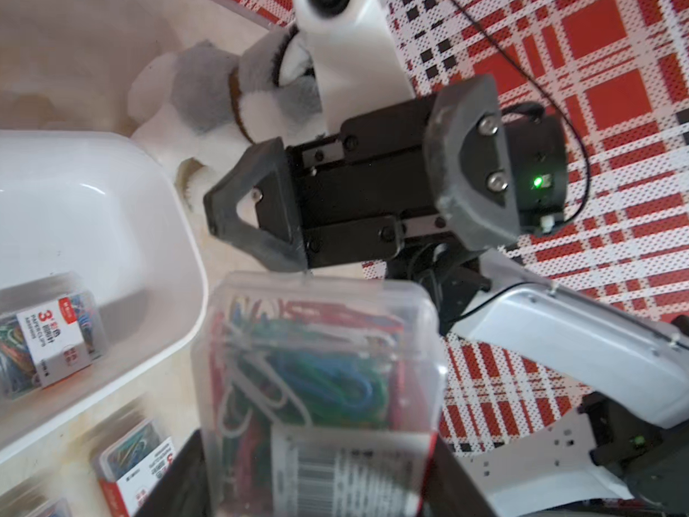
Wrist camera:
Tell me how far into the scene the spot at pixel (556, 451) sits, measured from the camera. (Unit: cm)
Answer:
Around 40.6 cm.
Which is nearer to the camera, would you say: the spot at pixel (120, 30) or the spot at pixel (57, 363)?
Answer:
That would be the spot at pixel (57, 363).
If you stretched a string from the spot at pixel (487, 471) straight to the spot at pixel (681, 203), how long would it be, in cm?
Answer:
Best guess: 47.9 cm.
